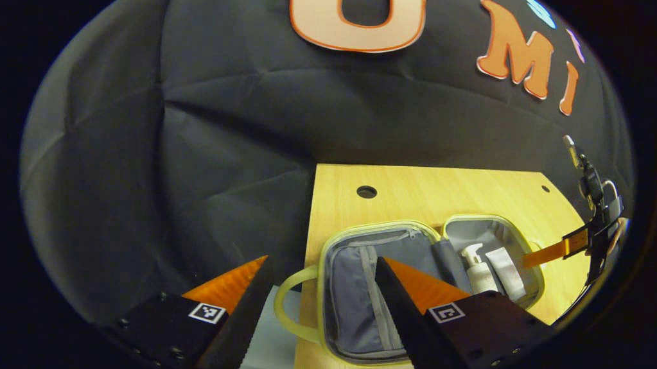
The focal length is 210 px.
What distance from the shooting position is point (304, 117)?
0.501 metres

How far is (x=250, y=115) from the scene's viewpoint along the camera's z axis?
47.6cm

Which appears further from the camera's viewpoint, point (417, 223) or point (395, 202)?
point (395, 202)

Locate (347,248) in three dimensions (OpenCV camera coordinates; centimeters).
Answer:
(3.5, 13.3, 36.1)

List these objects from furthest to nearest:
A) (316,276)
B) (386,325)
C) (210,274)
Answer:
(210,274)
(316,276)
(386,325)

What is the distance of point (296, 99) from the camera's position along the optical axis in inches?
17.99

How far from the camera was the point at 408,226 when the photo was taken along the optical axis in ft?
1.222

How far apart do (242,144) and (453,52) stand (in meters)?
0.636

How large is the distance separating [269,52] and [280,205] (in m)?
0.541

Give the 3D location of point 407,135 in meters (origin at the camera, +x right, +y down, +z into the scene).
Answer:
(0.224, -0.157, 0.536)

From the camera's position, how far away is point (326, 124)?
1.701ft

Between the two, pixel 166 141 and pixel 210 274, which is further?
pixel 210 274

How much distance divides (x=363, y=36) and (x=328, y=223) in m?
0.488

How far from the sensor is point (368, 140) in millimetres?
562

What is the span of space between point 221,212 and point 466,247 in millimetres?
698

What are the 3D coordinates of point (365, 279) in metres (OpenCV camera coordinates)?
(0.062, 0.179, 0.304)

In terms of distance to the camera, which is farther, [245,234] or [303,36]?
[245,234]

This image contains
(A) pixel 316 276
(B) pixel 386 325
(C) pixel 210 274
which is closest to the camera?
(B) pixel 386 325

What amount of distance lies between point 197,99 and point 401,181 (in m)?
0.643

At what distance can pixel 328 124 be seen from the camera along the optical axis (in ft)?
1.702

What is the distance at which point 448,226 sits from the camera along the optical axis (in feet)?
1.222

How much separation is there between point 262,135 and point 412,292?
54.6 centimetres

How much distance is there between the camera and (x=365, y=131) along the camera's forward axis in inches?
21.14
